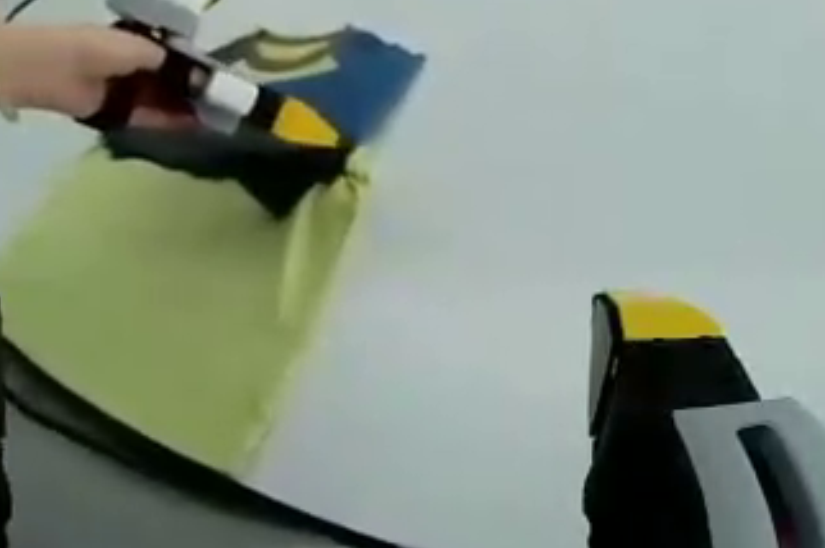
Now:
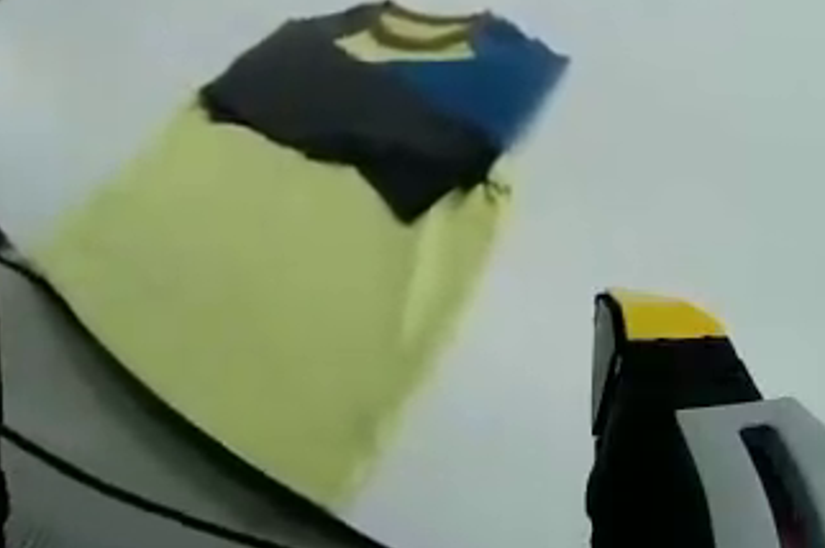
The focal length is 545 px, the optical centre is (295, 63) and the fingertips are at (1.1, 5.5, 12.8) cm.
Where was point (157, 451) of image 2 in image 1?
[80, 441]
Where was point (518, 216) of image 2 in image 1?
[379, 201]
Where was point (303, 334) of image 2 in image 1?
[196, 326]
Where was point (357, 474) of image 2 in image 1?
[251, 442]
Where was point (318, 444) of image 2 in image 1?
[217, 420]
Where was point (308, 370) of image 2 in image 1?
[202, 356]
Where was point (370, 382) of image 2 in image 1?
[257, 362]
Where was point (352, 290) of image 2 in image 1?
[236, 284]
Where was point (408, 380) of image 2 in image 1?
[289, 356]
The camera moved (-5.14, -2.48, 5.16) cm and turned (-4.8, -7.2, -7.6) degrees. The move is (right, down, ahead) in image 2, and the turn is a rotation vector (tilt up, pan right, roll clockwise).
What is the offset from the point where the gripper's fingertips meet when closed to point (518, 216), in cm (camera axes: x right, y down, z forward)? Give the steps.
In image 1: (379, 201)
Lens distortion: too large to triangulate
Depth by eye ≈ 33.2 cm
Right of the camera ≈ 14.9 cm
Down from the camera ≈ 10.2 cm
Offset = (right, down, depth) - fingertips = (14.9, 10.2, 33.2) - (1.1, 5.5, 12.8) = (13.8, 4.7, 20.4) cm
Is that point where the fingertips would close? no
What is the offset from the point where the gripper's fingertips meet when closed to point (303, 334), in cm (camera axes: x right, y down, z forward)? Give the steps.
In image 1: (196, 326)
Lens distortion: large, but it has little effect on this depth
Corrected for the turn = (196, 326) rotated by (4.8, 7.2, 7.6) degrees = (238, 258)
Disparity in y = 258 - 334 = -76 px
Pixels from centre = 258 - 63 = 195 px
Depth = (focal length · move down - pixels from centre · move ahead) / disparity = (545 · (-2.48) - 195 · 5.16) / (-76) = (-1351.6 - 1006.2) / (-76) = -2357.8 / (-76) = 31.0 cm
Right of the camera ≈ 0.5 cm
Down from the camera ≈ 16.9 cm
Offset = (right, down, depth) - fingertips = (0.5, 16.9, 31.0) - (1.1, 5.5, 12.8) = (-0.6, 11.4, 18.2) cm
Is that point where the fingertips would close? no
